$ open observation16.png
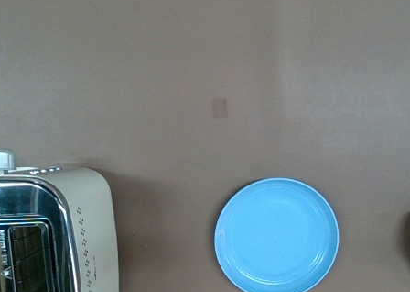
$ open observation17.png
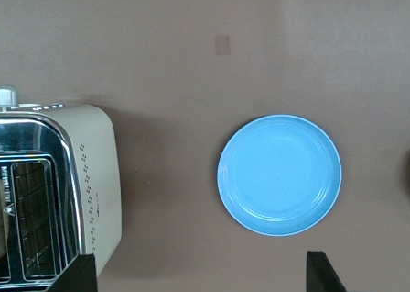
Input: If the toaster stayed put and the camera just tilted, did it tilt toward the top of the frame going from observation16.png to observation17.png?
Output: no
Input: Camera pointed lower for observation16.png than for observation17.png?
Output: no
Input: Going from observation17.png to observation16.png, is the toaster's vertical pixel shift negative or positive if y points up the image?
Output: negative
